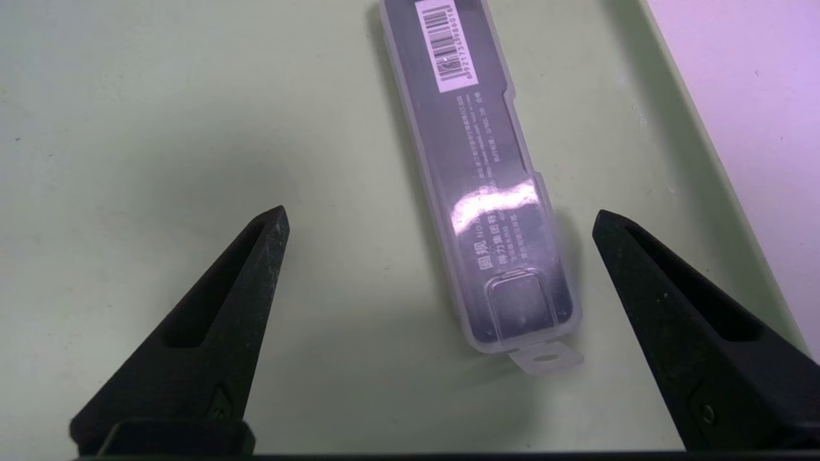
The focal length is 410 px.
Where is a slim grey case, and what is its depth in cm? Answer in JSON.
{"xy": [485, 189], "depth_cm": 12.8}
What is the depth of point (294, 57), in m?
0.15
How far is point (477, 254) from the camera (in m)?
0.13
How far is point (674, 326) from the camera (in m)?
0.08
